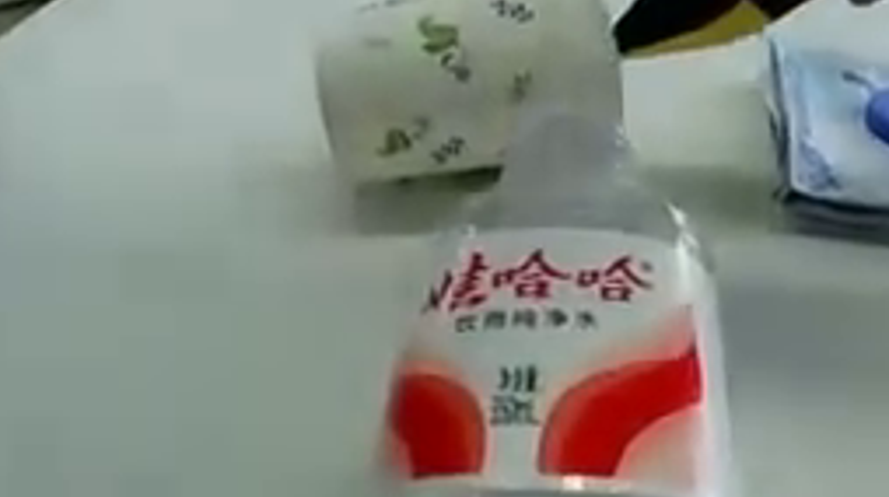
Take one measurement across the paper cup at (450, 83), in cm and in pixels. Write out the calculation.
Physical span ≈ 8.1 cm
Edge pixels: (324, 113), (614, 45)
Apparent span = √((614 − 324)² + (113 − 45)²) = 298 px
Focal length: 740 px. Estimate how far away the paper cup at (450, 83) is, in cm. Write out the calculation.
Distance = focal length × physical span / apparent span = 740 × 8.1 / 298 = 20.1 cm
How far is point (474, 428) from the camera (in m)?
0.095
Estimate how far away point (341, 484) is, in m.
0.149
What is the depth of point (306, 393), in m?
0.168
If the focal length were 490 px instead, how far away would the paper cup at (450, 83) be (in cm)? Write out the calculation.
Distance = focal length × physical span / apparent span = 490 × 8.1 / 298 = 13.3 cm
